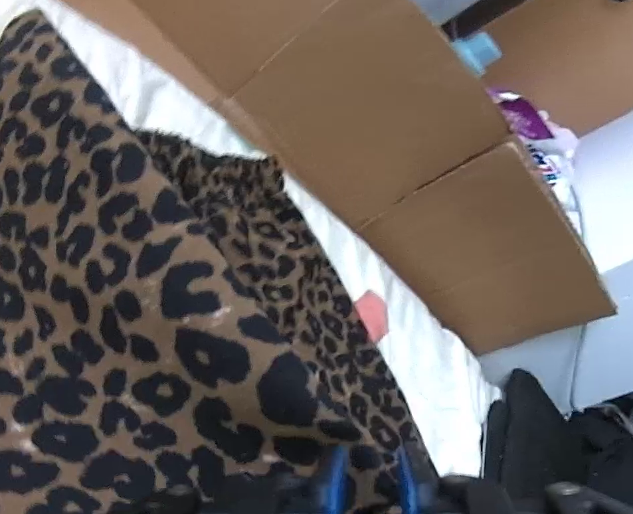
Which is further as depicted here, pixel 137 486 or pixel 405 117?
pixel 405 117

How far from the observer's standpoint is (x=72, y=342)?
23.9 centimetres

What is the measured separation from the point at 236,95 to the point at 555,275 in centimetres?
40.4

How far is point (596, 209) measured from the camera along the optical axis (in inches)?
23.48

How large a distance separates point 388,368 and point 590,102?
61.2 cm

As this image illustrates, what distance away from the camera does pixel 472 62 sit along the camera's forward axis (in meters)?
0.52

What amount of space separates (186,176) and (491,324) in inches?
16.44

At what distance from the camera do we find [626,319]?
1.778ft

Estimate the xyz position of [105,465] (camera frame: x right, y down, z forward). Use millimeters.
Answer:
(-113, 103, 223)

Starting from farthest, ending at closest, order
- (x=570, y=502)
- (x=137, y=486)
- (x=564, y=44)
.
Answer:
(x=564, y=44) > (x=137, y=486) > (x=570, y=502)

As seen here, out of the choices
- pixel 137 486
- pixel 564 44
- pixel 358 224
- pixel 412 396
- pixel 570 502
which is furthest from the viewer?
pixel 564 44

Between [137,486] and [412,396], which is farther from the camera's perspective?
[412,396]

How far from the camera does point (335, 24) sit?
45.7 centimetres

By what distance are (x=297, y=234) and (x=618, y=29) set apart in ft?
2.08

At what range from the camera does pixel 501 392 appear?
625 mm

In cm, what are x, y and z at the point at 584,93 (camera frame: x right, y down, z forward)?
(43.7, -29.6, 71.2)

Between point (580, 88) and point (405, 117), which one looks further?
point (580, 88)

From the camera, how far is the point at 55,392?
0.746 feet

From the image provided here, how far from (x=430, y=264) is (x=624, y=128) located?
45.0 cm

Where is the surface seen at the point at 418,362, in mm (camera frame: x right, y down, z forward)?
(105, 108, 493)

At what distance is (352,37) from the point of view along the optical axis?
0.46 metres

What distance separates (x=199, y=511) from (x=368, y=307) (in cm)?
40.3

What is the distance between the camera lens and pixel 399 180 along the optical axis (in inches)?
20.56
